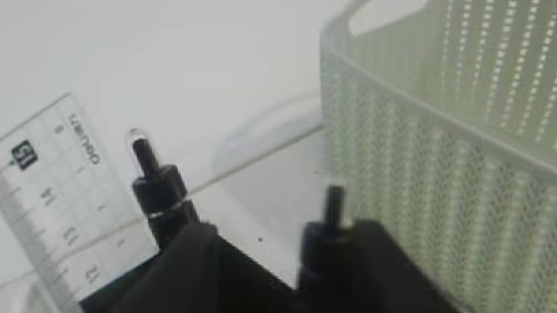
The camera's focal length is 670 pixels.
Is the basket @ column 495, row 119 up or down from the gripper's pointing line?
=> down
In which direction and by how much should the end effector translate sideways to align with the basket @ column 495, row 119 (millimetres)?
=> right 127
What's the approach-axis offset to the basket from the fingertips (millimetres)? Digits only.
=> 258
